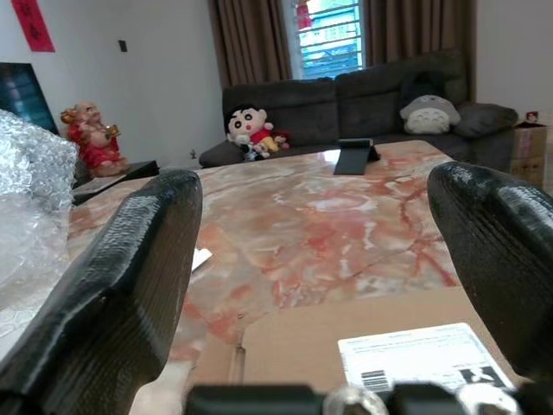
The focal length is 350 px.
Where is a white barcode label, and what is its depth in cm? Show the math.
Pixel: (446, 356)
Endpoints: (343, 362), (489, 355)
Apparent size = sqrt((489 - 343)^2 + (362 - 355)^2) = 146 px
True size: about 10.2 cm
Depth = focal length * true size / apparent size = 350 * 10.2 / 146 = 24.5 cm
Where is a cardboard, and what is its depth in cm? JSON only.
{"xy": [289, 346], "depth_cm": 27.6}
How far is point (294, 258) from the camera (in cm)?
43.5
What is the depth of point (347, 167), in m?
0.73
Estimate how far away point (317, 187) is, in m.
0.68
